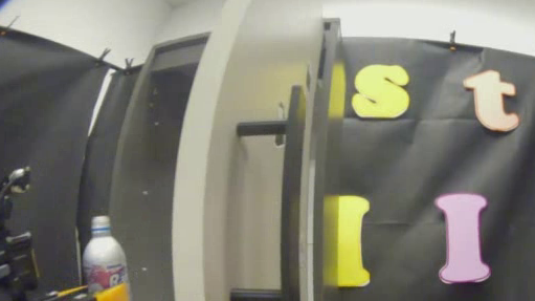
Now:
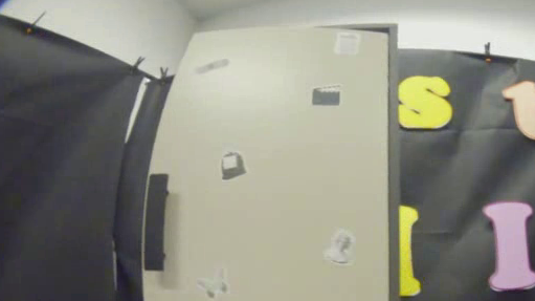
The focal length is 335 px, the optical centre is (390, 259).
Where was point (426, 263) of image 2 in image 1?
[376, 254]
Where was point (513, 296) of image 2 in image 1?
[464, 288]
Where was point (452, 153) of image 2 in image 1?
[407, 143]
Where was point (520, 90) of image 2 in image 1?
[483, 80]
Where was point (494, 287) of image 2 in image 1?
[444, 280]
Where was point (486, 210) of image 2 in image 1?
[438, 201]
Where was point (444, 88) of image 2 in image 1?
[403, 77]
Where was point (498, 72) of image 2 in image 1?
[462, 61]
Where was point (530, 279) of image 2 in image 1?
[481, 272]
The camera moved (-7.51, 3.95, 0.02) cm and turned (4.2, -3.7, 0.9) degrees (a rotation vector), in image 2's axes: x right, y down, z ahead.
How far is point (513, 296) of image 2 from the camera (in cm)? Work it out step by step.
In image 1: (464, 288)
Lens distortion: too large to triangulate
Estimated depth ≈ 84.8 cm
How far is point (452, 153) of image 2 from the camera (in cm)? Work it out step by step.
In image 1: (407, 143)
Lens distortion: too large to triangulate
Estimated depth ≈ 83.6 cm
